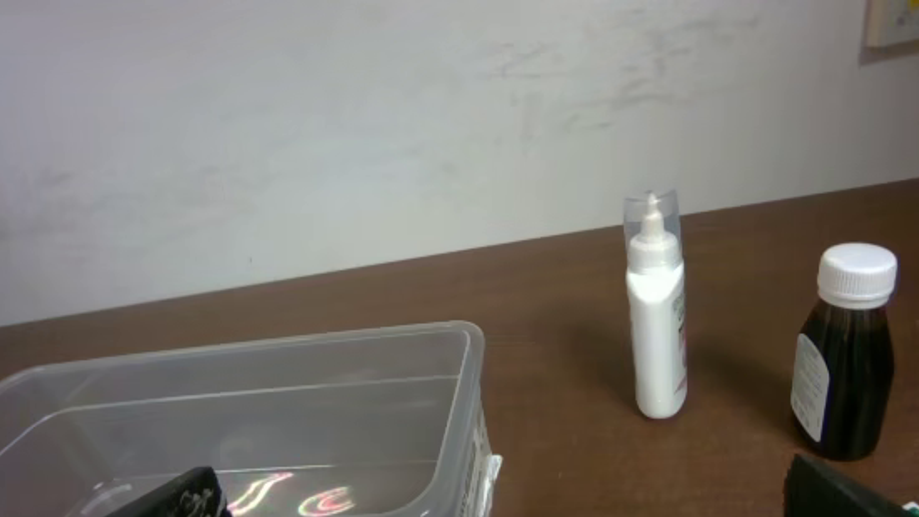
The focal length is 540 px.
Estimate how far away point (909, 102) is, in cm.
54.9
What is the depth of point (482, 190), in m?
0.616
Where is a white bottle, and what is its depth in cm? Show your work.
Pixel: (656, 261)
Edges: (630, 308), (683, 305)
Size in pixels = √((683 - 630)² + (308 - 305)²) = 53 px
Real size ≈ 2.9 cm
Distance from the camera = focal length · real size / size in pixels = 540 · 2.9 / 53 = 29.5 cm
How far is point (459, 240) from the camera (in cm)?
64.8
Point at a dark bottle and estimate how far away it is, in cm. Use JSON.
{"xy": [844, 356], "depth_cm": 25.9}
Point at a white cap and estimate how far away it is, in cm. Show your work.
Pixel: (859, 266)
Edges: (857, 244), (857, 309)
Size in pixels = 309 - 244 = 65 px
Real size ≈ 3.1 cm
Distance from the camera = focal length · real size / size in pixels = 540 · 3.1 / 65 = 25.8 cm
